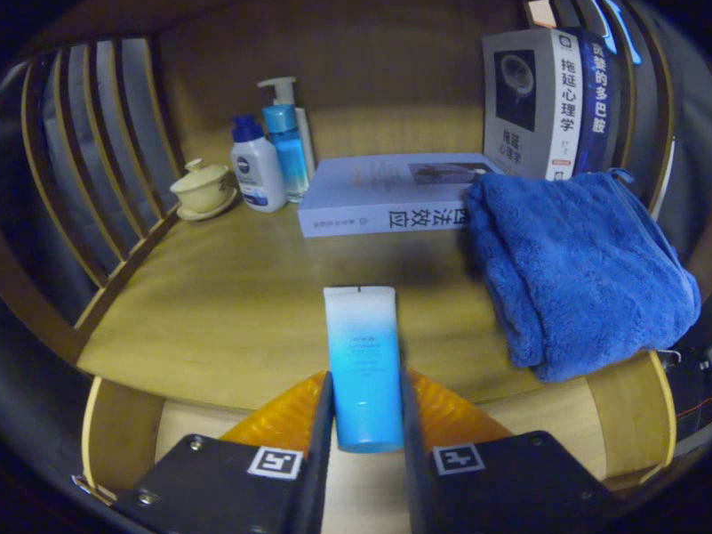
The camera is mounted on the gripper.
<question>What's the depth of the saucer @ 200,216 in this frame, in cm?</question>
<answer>33.2 cm</answer>
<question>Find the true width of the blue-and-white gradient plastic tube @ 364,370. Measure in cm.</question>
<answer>3.2 cm</answer>
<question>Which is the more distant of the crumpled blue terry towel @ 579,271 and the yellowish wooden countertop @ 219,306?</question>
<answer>the yellowish wooden countertop</answer>
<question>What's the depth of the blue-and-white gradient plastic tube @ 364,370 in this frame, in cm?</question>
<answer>12.8 cm</answer>
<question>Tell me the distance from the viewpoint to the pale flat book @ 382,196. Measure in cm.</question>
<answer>27.7 cm</answer>
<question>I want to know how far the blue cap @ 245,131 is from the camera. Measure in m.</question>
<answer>0.271 m</answer>
